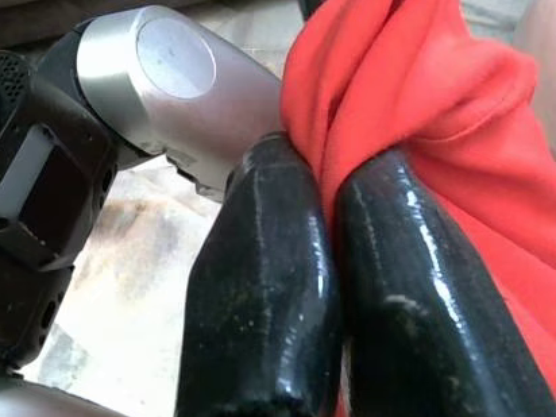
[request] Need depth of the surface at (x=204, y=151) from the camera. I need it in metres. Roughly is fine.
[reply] Around 0.29 metres.
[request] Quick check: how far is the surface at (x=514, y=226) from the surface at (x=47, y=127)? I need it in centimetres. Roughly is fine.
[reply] Looks like 17 centimetres.
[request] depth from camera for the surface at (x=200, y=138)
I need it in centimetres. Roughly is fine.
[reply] It's 28 centimetres away.
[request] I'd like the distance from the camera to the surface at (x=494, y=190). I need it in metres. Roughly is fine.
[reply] Close to 0.10 metres.
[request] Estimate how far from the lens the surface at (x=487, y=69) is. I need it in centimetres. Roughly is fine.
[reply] Looks like 8 centimetres.
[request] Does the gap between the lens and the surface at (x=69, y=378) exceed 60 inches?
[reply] no
